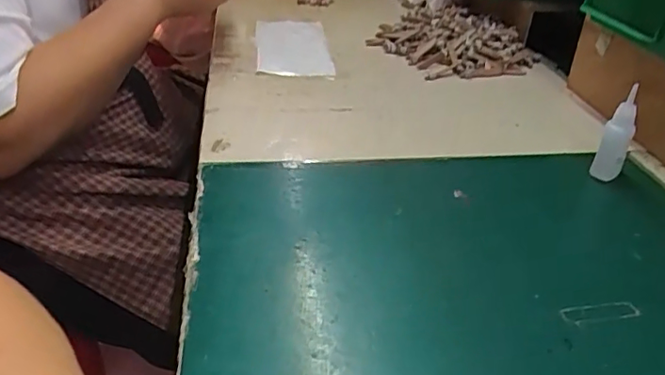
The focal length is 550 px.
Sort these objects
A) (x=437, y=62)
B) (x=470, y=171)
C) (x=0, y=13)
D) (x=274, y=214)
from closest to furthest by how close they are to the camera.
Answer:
(x=274, y=214) < (x=470, y=171) < (x=0, y=13) < (x=437, y=62)

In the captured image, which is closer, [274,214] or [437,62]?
[274,214]

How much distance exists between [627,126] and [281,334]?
337mm

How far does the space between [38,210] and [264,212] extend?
36.7cm

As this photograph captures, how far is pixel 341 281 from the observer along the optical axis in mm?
360

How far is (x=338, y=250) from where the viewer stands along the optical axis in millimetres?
389

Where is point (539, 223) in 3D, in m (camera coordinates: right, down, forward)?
(0.159, 0.028, 0.423)

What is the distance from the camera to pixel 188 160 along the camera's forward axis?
0.862 m

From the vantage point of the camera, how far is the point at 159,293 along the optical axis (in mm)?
641

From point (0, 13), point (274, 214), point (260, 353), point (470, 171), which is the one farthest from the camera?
point (0, 13)

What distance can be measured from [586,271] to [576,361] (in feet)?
0.272

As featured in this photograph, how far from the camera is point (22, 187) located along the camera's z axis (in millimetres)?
654

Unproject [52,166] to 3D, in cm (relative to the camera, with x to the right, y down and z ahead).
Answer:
(-34.2, -2.6, 67.1)

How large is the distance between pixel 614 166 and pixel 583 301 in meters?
0.175

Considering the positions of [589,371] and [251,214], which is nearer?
[589,371]

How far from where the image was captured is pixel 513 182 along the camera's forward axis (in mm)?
480

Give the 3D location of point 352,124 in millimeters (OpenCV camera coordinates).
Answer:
(24, -75, 654)

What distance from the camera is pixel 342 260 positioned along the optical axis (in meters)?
0.378

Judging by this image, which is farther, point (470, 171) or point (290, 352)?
point (470, 171)

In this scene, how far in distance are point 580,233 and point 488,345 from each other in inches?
5.83

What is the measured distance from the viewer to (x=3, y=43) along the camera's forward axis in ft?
1.815

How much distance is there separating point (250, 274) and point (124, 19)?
1.510 feet

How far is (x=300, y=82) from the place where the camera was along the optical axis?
2.442 ft
